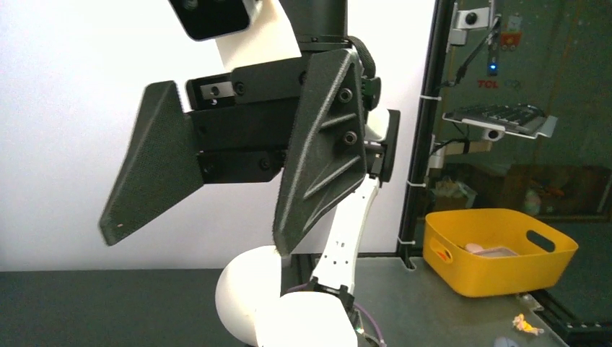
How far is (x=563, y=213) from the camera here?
315.1cm

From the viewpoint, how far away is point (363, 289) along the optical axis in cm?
70.5

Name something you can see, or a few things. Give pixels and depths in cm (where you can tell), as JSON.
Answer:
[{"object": "yellow bin", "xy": [504, 250]}, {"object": "case", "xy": [494, 271], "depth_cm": 65.1}]

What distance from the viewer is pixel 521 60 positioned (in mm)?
2512

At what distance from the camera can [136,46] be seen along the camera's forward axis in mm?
627

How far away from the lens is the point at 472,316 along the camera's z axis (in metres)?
0.638

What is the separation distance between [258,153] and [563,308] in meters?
0.809

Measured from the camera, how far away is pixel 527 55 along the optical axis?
250.6cm

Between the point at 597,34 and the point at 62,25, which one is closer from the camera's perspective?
the point at 62,25

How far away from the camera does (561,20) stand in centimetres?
244.9

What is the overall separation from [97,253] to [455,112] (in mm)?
899

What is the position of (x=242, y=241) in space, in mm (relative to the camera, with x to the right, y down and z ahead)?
(-168, 166, 796)

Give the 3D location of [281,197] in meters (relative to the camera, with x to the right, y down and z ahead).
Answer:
(-0.010, 0.008, 0.117)

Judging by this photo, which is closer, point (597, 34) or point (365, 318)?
point (365, 318)

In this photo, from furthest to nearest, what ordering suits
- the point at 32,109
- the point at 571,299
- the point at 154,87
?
the point at 571,299
the point at 32,109
the point at 154,87

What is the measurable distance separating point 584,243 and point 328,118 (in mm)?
3252

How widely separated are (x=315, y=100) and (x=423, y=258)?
0.774 m

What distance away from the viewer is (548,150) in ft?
9.454
